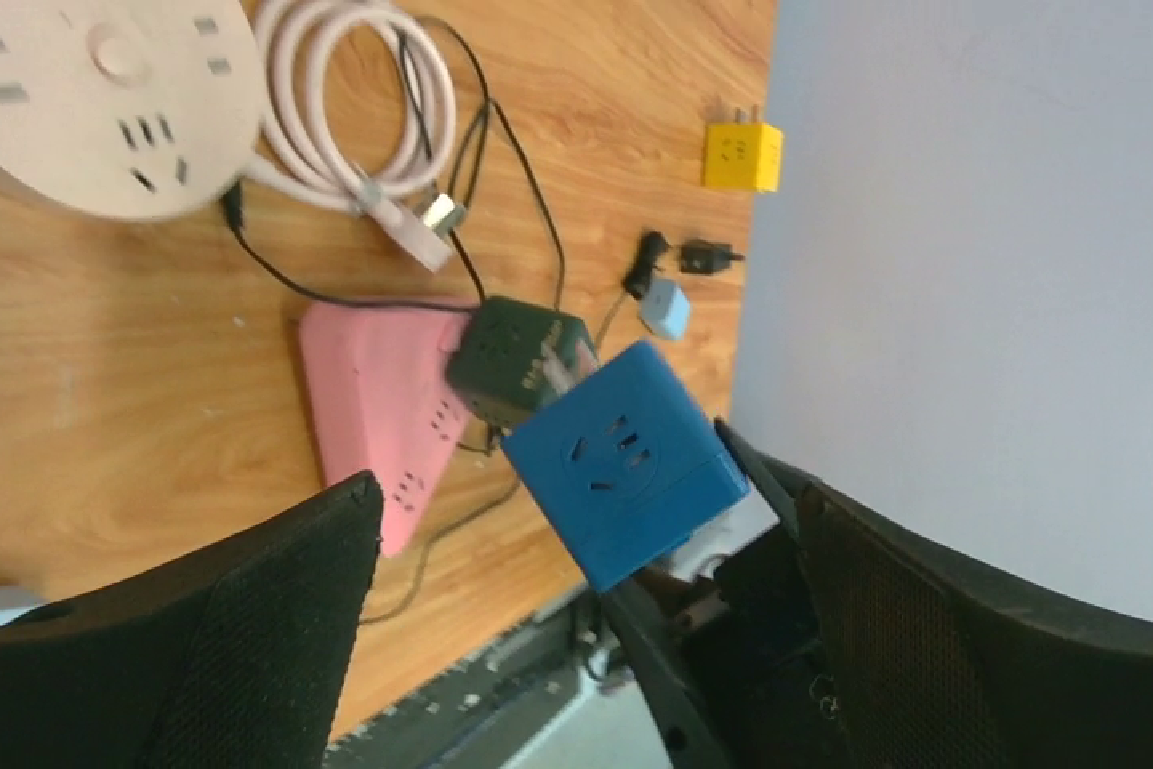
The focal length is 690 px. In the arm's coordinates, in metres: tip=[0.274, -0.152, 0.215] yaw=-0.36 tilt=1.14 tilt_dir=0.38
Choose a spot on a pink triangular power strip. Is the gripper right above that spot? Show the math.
Pink triangular power strip: at (388, 412)
Going straight down, the gripper lands at: (119, 371)
Gap right in the picture ≈ 0.095 m
Gap up in the picture ≈ -0.028 m
Picture right, in the arm's axes = (cos(yaw), sin(yaw)) = (cos(-0.36), sin(-0.36)) = (0.936, -0.352)
Picture up, in the arm's axes = (-sin(yaw), cos(yaw)) = (0.352, 0.936)
Move = gap right · picture right + gap up · picture up = 0.095 · (0.936, -0.352) + (-0.028) · (0.352, 0.936) = (0.079, -0.060) m
New position = tip + move = (0.274, -0.152) + (0.079, -0.060) = (0.353, -0.212) m
Distance to move = √(0.079² + (-0.060)²) = 0.099 m
Lined up (within 0.02 m)? 0.099 ≥ 0.02, so no
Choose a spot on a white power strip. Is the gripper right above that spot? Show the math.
White power strip: at (87, 100)
Going straight down, the gripper lands at: (119, 371)
Gap right in the picture ≈ -0.014 m
Gap up in the picture ≈ 0.091 m
Picture right, in the arm's axes = (cos(yaw), sin(yaw)) = (cos(-0.36), sin(-0.36)) = (0.936, -0.352)
Picture up, in the arm's axes = (-sin(yaw), cos(yaw)) = (0.352, 0.936)
Move = gap right · picture right + gap up · picture up = -0.014 · (0.936, -0.352) + 0.091 · (0.352, 0.936) = (0.019, 0.090) m
New position = tip + move = (0.274, -0.152) + (0.019, 0.090) = (0.293, -0.062) m
Distance to move = √(0.019² + 0.090²) = 0.092 m
Lined up (within 0.02 m)? 0.092 ≥ 0.02, so no
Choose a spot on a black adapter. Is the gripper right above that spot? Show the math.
Black adapter: at (521, 337)
Going straight down, the gripper lands at: (119, 371)
Gap right in the picture ≈ 0.157 m
Gap up in the picture ≈ 0.003 m
Picture right, in the arm's axes = (cos(yaw), sin(yaw)) = (cos(-0.36), sin(-0.36)) = (0.936, -0.352)
Picture up, in the arm's axes = (-sin(yaw), cos(yaw)) = (0.352, 0.936)
Move = gap right · picture right + gap up · picture up = 0.157 · (0.936, -0.352) + 0.003 · (0.352, 0.936) = (0.148, -0.052) m
New position = tip + move = (0.274, -0.152) + (0.148, -0.052) = (0.422, -0.204) m
Distance to move = √(0.148² + (-0.052)²) = 0.157 m
Lined up (within 0.02 m)? 0.157 ≥ 0.02, so no
